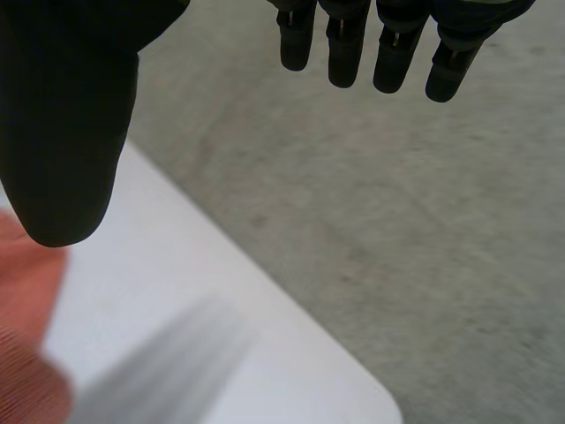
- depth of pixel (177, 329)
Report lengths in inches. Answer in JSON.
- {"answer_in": 16.6}
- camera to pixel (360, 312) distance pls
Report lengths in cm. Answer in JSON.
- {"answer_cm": 67.1}
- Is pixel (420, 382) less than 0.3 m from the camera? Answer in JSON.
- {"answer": false}
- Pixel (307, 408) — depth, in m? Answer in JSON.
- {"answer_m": 0.469}
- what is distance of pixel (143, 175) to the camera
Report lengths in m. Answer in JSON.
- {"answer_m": 0.676}
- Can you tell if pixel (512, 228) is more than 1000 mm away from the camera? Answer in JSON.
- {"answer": false}
